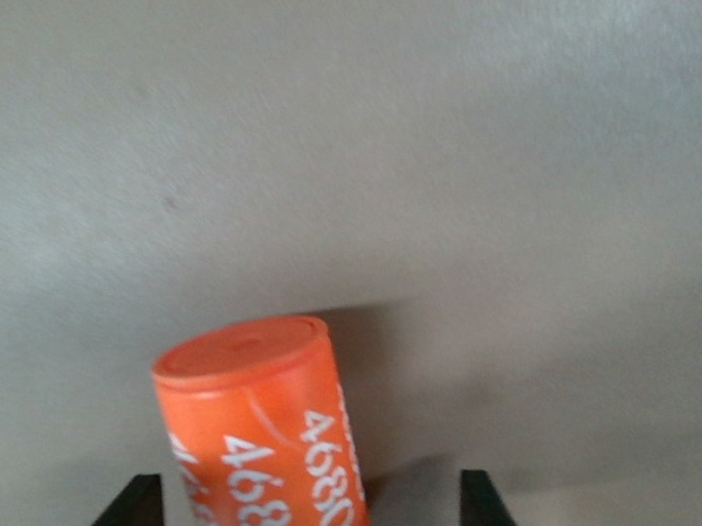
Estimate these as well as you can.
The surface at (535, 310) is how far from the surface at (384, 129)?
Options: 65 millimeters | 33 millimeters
65 millimeters
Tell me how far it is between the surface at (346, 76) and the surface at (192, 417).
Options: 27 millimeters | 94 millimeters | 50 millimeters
94 millimeters
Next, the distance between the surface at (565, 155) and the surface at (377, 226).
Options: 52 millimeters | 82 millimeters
52 millimeters
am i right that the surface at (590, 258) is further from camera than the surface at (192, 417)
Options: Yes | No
Yes
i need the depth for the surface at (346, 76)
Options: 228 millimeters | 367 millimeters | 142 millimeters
142 millimeters
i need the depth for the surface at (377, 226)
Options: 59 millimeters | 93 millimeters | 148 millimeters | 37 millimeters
148 millimeters
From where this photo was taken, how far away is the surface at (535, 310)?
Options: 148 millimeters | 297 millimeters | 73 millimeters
148 millimeters
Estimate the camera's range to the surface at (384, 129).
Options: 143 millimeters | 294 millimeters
143 millimeters
